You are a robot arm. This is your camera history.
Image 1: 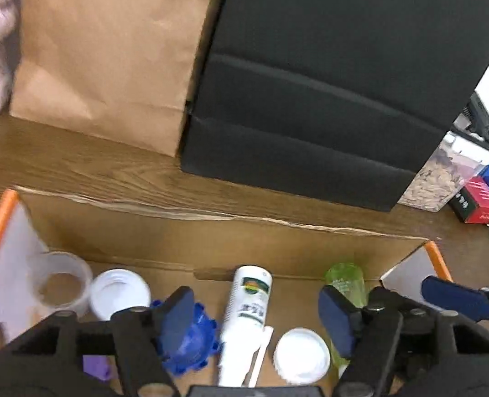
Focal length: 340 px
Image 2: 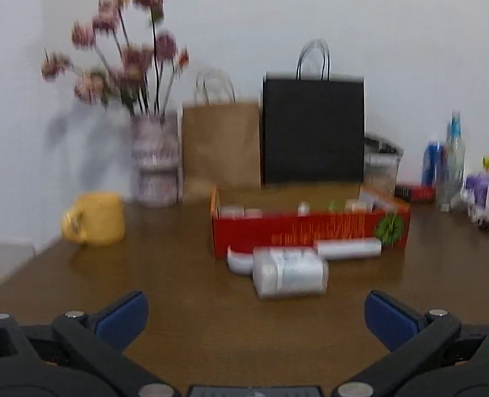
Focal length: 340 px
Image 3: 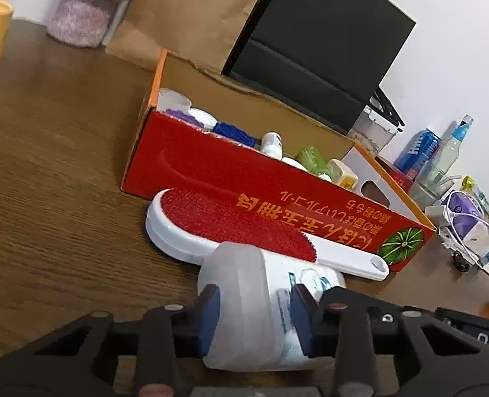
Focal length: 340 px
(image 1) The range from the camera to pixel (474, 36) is 0.232 m.
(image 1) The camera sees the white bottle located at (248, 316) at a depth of 0.222 m.
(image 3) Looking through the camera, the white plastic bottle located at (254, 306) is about 0.150 m away.
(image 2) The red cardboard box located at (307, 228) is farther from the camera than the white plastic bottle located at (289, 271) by 0.126 m.
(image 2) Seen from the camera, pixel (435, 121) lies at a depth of 0.913 m.
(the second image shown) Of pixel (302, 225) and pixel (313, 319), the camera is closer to pixel (313, 319).
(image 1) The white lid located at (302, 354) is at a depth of 0.221 m.
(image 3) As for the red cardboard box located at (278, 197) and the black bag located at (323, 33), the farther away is the black bag.
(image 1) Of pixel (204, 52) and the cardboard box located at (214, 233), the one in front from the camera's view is the cardboard box located at (214, 233).
